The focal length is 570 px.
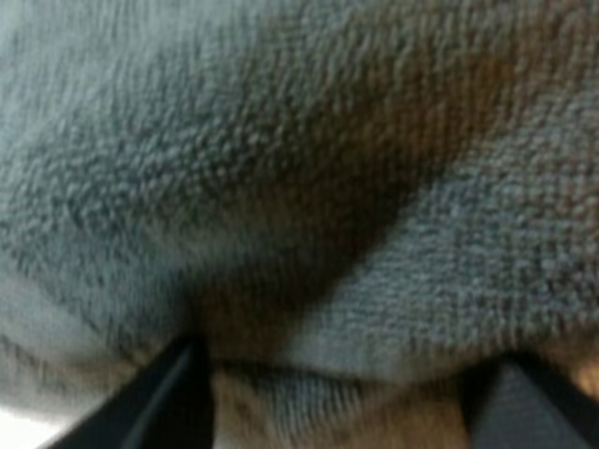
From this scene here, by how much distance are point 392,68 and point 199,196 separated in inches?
1.79

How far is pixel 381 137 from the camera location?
4.32 inches

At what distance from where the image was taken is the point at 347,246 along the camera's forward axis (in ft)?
0.399

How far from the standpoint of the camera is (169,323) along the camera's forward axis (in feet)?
0.449

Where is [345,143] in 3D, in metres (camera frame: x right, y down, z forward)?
(0.008, -0.017, 0.110)

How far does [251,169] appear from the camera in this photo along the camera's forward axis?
0.370 ft

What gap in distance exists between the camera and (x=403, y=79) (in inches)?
4.16

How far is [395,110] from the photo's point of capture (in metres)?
0.108

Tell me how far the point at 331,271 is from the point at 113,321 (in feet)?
0.181

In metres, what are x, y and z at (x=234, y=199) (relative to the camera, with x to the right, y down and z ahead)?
(-0.015, -0.007, 0.116)

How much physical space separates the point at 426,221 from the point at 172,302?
0.202 feet

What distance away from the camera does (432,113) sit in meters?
0.109

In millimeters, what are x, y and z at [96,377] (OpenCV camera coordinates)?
(-54, 37, 149)

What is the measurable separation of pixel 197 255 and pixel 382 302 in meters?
0.042

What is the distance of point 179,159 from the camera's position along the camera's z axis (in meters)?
0.115

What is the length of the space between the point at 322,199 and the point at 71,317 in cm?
6.9

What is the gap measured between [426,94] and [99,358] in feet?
0.334

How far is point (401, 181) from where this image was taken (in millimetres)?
114
